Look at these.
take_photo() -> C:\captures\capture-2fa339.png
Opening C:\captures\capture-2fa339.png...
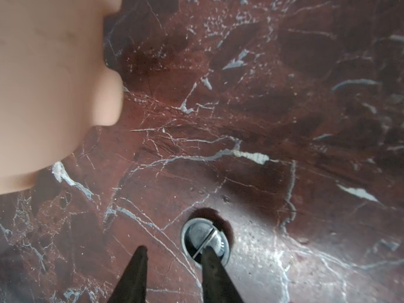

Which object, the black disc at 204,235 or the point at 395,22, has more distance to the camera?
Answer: black disc at 204,235
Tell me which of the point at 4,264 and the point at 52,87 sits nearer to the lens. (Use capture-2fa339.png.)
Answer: point at 52,87
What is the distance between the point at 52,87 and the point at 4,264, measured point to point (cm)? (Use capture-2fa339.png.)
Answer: 36.3
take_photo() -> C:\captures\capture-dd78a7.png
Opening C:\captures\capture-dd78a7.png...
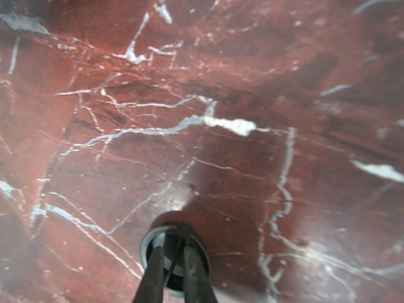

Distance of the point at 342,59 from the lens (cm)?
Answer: 7.5
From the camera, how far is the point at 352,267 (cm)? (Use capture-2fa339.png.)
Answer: 12.0
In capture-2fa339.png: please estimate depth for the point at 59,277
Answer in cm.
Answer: 21.4
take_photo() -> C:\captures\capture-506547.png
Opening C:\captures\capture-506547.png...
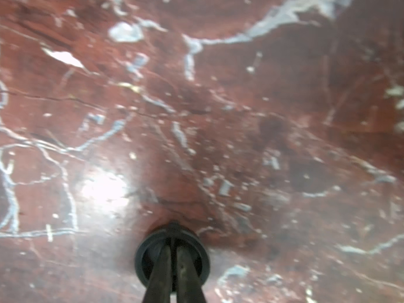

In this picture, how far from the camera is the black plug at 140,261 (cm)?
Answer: 9.5
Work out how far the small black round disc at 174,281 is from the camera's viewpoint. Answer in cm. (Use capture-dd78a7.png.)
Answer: 9.8
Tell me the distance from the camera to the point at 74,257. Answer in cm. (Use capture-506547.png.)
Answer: 9.5
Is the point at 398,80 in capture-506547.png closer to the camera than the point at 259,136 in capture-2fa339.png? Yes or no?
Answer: yes
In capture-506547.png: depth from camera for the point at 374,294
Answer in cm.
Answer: 11.6
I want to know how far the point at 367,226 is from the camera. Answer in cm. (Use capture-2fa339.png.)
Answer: 11.6
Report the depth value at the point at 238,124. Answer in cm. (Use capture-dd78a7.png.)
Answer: 8.5
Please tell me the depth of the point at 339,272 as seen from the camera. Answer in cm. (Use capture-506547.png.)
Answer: 11.1
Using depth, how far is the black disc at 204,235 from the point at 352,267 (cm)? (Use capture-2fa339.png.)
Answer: 8.2
